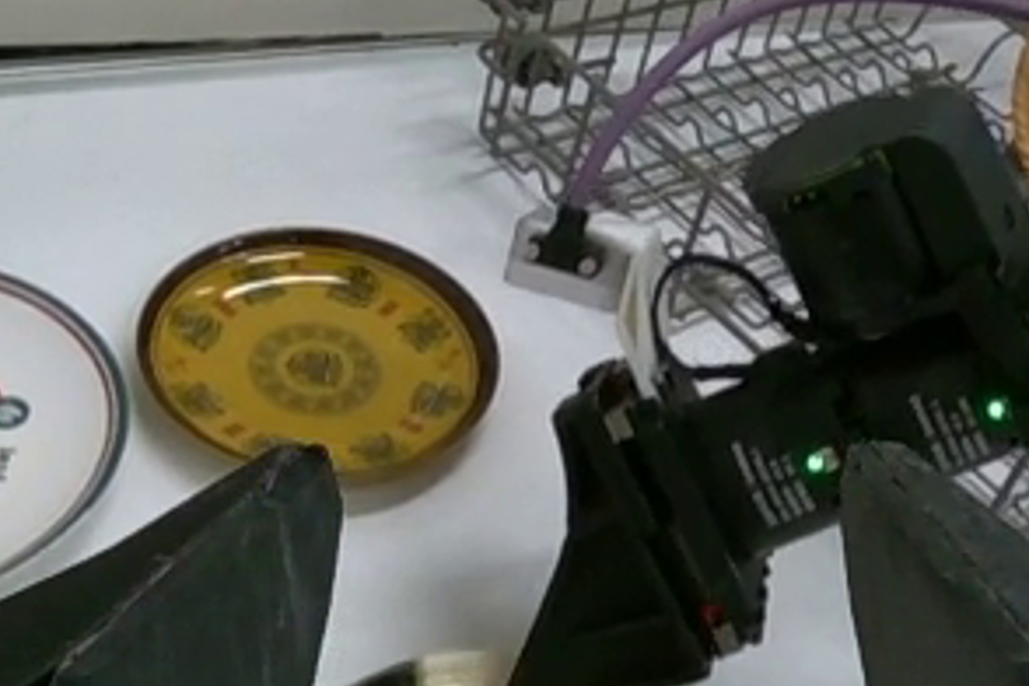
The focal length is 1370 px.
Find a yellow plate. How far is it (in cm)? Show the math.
Pixel: (302, 334)
Endpoints: (147, 311), (491, 391)
Span in the image = sqrt((491 - 147)^2 + (391 - 311)^2) = 353 px
Actual span ≈ 14.9 cm
Distance from the camera = focal length * actual span / span in the image = 1370 * 14.9 / 353 = 57.8 cm
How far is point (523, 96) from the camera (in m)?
0.779
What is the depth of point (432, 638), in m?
0.504
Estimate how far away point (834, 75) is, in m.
0.893
